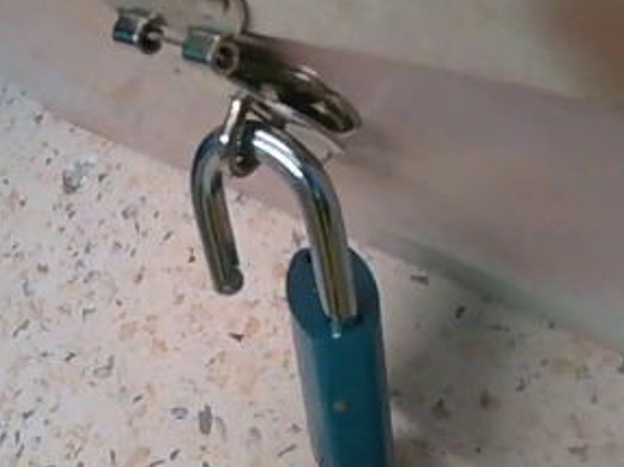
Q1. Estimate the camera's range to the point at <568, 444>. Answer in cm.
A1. 11.9 cm.

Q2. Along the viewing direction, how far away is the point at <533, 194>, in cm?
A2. 8.9 cm.

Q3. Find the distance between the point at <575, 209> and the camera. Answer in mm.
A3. 86 mm.

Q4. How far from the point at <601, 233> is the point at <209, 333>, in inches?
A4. 3.3 in.

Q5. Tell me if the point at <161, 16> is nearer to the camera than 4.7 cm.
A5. No.

